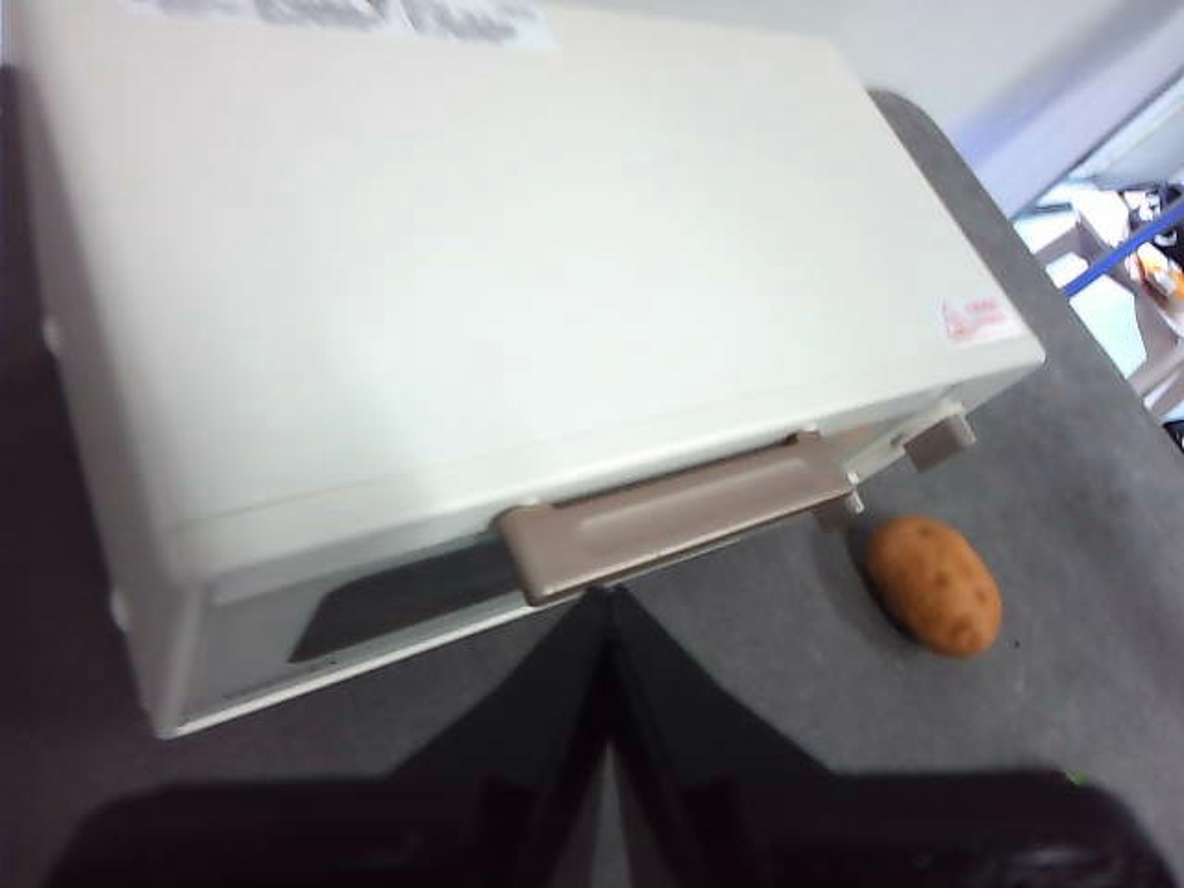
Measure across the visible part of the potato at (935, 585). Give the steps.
Real span ~ 6.2 cm
Opposite edges: (897, 617), (975, 552)
Span in pixels = sqrt((975 - 897)**2 + (617 - 552)**2) = 102 px
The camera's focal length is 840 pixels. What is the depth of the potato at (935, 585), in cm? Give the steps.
Distance = focal length * real span / span in pixels = 840 * 6.2 / 102 = 51.1 cm
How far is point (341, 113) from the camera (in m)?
0.260
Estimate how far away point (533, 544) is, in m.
0.232
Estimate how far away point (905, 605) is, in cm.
51.2
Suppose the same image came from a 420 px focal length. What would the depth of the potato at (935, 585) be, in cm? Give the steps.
Distance = focal length * real span / span in pixels = 420 * 6.2 / 102 = 25.5 cm
